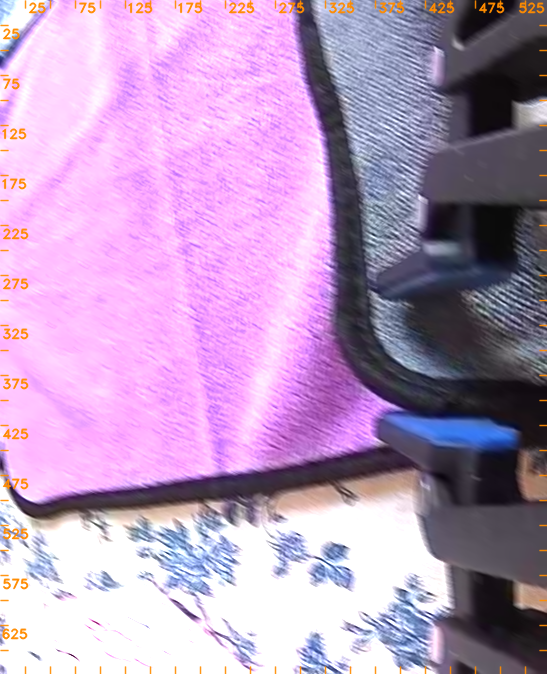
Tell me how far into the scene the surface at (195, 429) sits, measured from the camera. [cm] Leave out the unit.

24.4

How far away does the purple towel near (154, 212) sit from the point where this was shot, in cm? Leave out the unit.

26.2

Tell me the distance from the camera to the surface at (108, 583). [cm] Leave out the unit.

29.1

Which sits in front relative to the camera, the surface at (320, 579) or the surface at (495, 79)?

surface at (495, 79)

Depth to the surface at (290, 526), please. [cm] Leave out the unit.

21.8

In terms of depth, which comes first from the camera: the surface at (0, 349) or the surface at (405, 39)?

surface at (405, 39)

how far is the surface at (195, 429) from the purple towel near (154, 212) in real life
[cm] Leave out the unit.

8.8

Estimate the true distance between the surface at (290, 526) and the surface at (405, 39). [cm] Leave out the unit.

15.6

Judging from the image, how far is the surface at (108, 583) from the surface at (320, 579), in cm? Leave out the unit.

12.9

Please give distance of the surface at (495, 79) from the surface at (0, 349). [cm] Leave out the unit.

33.1

